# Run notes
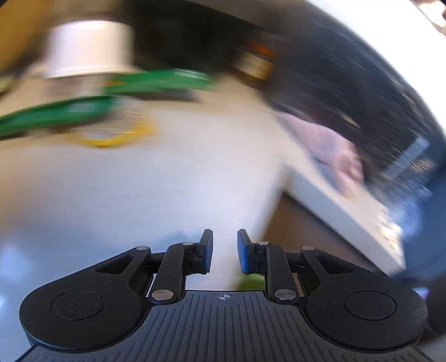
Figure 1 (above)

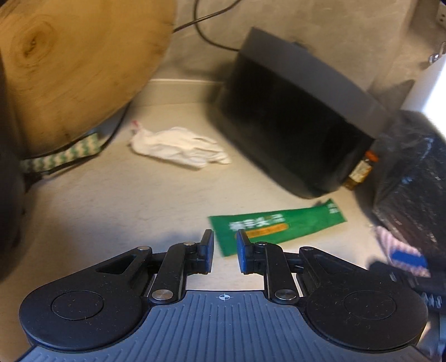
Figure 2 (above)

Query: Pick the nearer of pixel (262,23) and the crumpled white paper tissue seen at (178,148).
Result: the crumpled white paper tissue seen at (178,148)
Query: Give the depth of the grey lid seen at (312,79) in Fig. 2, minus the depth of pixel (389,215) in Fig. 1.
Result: -0.181 m
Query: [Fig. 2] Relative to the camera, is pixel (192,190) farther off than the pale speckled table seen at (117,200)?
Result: yes
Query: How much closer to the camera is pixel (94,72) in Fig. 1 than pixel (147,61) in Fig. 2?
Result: 0.031 m
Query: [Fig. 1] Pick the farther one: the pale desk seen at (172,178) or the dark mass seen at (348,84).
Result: the dark mass
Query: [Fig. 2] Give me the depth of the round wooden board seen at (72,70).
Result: approx. 0.181 m
